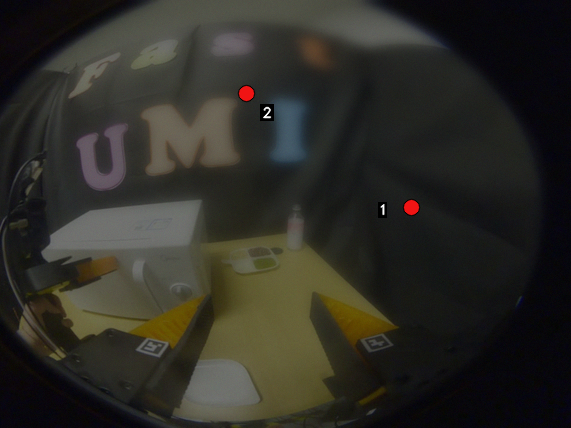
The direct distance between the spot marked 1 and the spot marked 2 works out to 825 mm.
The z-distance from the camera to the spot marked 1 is 651 mm.
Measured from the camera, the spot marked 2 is 590 mm away.
